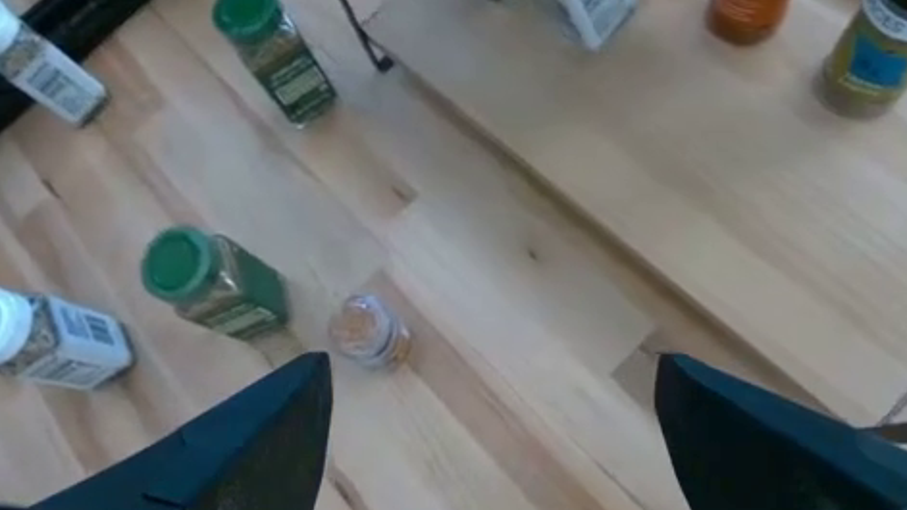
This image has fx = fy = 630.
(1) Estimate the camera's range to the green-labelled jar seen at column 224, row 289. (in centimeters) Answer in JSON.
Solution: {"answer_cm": 36.0}
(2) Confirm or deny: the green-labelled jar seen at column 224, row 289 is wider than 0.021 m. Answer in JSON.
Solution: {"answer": true}
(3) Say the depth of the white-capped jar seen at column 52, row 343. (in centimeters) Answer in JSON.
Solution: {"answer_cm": 38.8}
